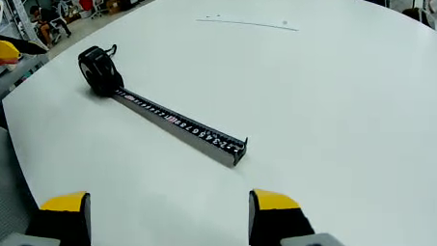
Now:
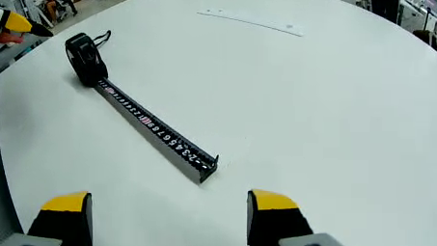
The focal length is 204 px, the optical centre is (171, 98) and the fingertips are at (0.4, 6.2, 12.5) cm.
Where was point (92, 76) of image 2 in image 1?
[108, 86]
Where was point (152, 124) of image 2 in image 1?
[179, 122]
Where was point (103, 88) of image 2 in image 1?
[122, 96]
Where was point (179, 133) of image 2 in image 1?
[206, 125]
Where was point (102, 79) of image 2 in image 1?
[119, 88]
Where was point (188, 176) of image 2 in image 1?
[220, 161]
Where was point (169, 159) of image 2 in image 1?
[199, 150]
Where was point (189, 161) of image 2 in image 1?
[221, 147]
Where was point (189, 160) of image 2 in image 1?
[221, 147]
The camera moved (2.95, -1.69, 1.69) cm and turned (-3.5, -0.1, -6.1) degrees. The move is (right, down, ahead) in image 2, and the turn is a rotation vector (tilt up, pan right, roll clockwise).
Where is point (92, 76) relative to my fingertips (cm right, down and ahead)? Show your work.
In image 1: (108, 86)
Lens distortion: too large to triangulate
Depth ≈ 33.2 cm
Right of the camera ≈ -13.7 cm
Down from the camera ≈ -3.7 cm
Offset = (right, down, depth) - fingertips = (-13.7, -3.7, 33.2) - (0.4, 6.2, 12.5) = (-14.1, -9.9, 20.7) cm
Would closing now pinch that exact spot? no
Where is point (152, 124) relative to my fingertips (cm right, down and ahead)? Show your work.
In image 1: (179, 122)
Lens distortion: small
Without the rotation = (179, 122) rotated by (3.5, 0.1, 6.1) degrees = (177, 110)
Shift in x = 177 - 152 = 25 px
Pixels from centre = 177 - 171 = 6 px
Depth = (focal length * move right - pixels from centre * move ahead) / shift = (204 * 2.95 - 6 * 1.69) / 25 = (601.8 - 10.14) / 25 = 591.66 / 25 = 23.7 cm
Right of the camera = (x - centre x) * depth / focal length = (152 - 171) * 23.7 / 204 = -2.2 cm
Down from the camera = (y - centre y) * depth / focal length = (124 - 98) * 23.7 / 204 = 3.0 cm
Offset = (right, down, depth) - fingertips = (-2.2, 3.0, 23.7) - (0.4, 6.2, 12.5) = (-2.6, -3.2, 11.2) cm
Would closing now pinch that exact spot? no
